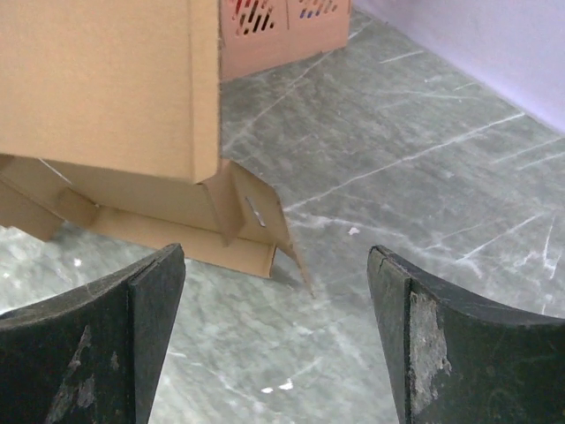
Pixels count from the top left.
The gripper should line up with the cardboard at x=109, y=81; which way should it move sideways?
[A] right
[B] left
[B] left
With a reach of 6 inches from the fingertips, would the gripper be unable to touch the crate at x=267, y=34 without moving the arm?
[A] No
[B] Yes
[B] Yes
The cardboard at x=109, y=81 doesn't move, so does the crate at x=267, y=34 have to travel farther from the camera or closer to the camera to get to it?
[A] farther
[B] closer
[B] closer
